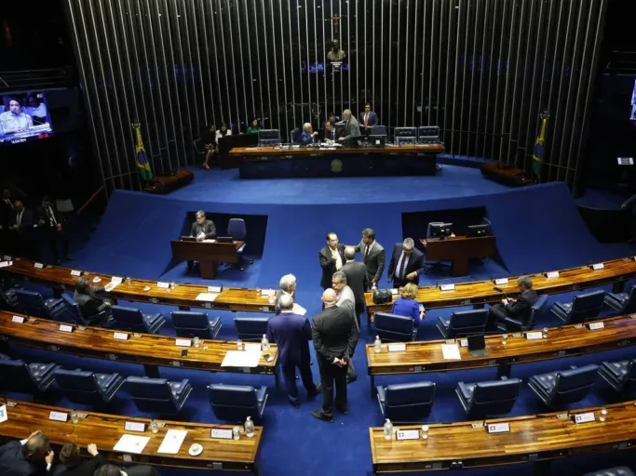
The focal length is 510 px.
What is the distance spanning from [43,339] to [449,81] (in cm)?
1239

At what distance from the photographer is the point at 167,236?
10466mm

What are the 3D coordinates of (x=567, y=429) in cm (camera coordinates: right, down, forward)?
(229, 176, 466)

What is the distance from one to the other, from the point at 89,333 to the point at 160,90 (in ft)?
28.5

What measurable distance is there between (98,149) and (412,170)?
7471 millimetres

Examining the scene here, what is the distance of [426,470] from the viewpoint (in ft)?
14.4

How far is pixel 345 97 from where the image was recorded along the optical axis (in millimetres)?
15943

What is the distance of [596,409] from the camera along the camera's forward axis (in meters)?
4.87

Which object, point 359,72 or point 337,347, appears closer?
point 337,347

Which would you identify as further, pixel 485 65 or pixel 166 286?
pixel 485 65

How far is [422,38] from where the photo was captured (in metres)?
14.8

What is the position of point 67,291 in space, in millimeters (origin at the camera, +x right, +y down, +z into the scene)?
(-4217, 902, 8771)

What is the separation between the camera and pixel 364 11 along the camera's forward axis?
15.0m

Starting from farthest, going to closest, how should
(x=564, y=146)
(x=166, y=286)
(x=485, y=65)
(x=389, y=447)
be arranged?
(x=485, y=65)
(x=564, y=146)
(x=166, y=286)
(x=389, y=447)

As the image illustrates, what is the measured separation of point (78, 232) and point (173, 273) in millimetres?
3425

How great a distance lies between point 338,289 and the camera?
19.7ft

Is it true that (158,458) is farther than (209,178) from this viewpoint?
No

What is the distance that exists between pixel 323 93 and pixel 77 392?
480 inches

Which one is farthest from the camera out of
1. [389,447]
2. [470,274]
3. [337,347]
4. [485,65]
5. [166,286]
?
[485,65]

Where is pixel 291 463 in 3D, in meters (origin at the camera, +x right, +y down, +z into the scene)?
(-0.27, 2.33, 5.31)

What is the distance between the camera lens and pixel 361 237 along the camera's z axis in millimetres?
9824

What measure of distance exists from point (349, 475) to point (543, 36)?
1128 cm

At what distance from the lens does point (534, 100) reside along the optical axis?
12.6m
